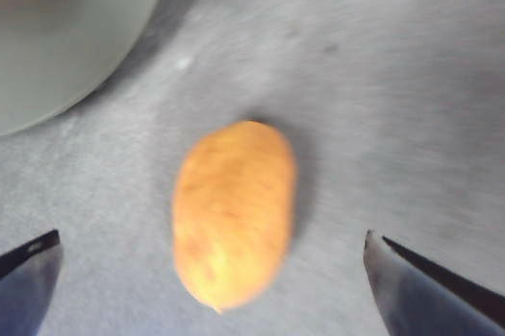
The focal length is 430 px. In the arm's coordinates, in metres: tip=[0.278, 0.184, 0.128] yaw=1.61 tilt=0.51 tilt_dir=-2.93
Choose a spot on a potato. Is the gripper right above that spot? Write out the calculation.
Potato: pixel (234, 213)
Spot straight below the gripper: (228, 233)
Offset right in the image: about 0.002 m
Offset up in the image: about 0.009 m
Image right, in the arm's axes = (cos(yaw), sin(yaw)) = (cos(1.61), sin(1.61)) = (-0.039, 0.999)
Image up, in the arm's axes = (-sin(yaw), cos(yaw)) = (-0.999, -0.039)
Move = offset right * image right + offset up * image up = 0.002 * (-0.039, 0.999) + 0.009 * (-0.999, -0.039) = (-0.009, 0.002) m
Target = tip + move = (0.278, 0.184) + (-0.009, 0.002) = (0.269, 0.186) m
Distance to move = sqrt((-0.009)^2 + 0.002^2) = 0.009 m
Lined up (within 0.02 m)? 0.009 < 0.02, so yes
